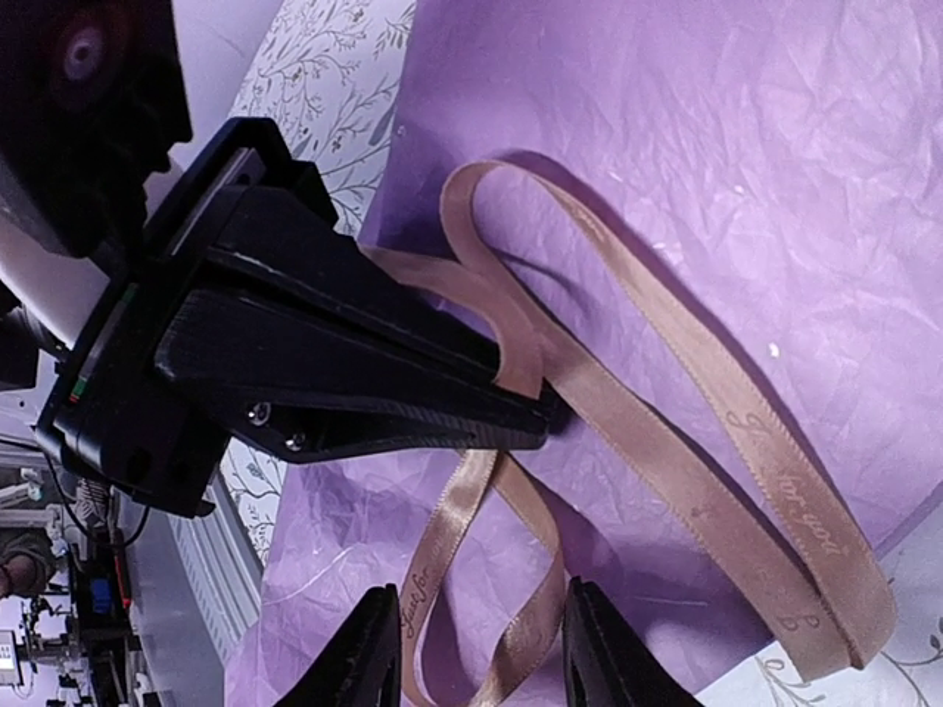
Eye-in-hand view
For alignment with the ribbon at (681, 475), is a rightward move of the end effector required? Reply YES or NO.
YES
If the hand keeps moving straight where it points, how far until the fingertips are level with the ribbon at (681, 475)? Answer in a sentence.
The approach depth from the fingertips to the ribbon at (681, 475) is about 0.7 cm.
